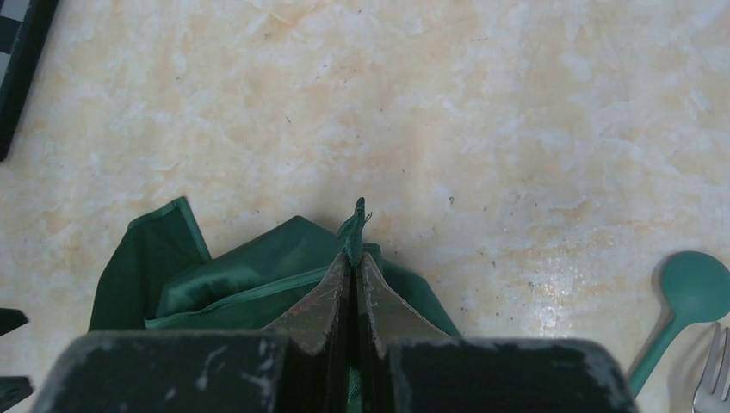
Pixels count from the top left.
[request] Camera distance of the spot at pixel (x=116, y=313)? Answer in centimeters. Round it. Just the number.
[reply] 32
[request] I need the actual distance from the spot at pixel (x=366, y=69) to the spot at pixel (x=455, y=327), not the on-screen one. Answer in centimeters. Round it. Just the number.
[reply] 22
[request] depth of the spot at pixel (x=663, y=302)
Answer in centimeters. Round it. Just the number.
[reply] 25
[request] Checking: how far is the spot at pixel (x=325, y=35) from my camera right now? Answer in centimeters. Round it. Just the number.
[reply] 33
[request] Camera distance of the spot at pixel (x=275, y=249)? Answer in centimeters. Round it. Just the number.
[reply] 28
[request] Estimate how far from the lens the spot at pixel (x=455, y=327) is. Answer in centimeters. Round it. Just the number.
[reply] 28
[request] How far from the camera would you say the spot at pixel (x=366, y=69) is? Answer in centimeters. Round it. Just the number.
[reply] 31
